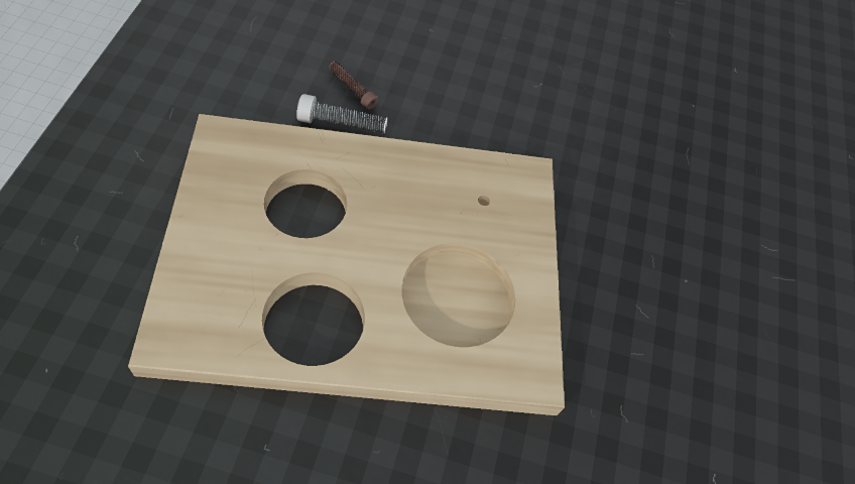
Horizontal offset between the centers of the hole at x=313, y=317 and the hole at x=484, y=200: 9.1 cm
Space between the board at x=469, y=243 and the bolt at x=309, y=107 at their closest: 0.6 cm
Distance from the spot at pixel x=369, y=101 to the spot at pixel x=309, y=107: 3.0 cm
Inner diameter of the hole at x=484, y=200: 0.5 cm
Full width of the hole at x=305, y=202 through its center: 3.4 cm
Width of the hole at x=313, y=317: 3.9 cm
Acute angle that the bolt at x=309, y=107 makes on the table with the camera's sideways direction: 9°
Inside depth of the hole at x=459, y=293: 0.9 cm
